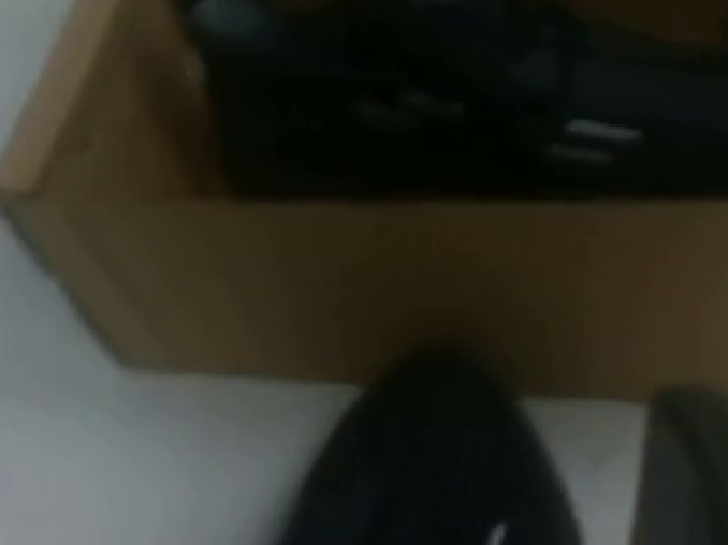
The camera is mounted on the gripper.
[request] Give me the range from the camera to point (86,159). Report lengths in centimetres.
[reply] Approx. 52.2 cm
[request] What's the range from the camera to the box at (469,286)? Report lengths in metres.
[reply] Approx. 0.457 m
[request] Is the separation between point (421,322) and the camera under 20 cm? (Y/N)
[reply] N
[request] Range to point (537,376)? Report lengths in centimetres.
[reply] Approx. 49.8 cm
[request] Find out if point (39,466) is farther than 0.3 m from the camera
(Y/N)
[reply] Y
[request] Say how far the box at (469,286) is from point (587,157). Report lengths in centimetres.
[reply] Approx. 9.5 cm
